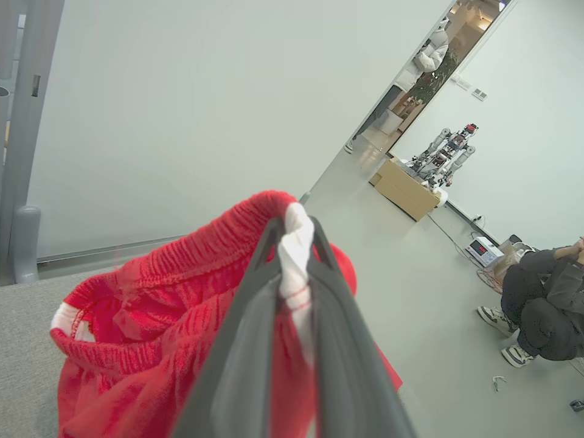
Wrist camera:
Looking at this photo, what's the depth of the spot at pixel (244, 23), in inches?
21.1 in
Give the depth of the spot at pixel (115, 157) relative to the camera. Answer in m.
0.564 m
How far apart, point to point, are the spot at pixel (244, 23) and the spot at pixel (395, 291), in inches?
57.2 in
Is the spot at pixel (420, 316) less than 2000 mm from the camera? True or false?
true
